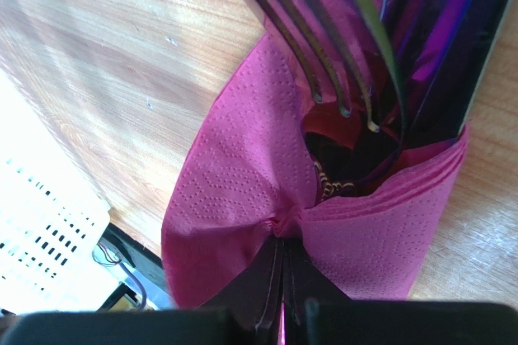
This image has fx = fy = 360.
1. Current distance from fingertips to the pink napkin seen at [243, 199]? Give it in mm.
39 millimetres from the fingertips.
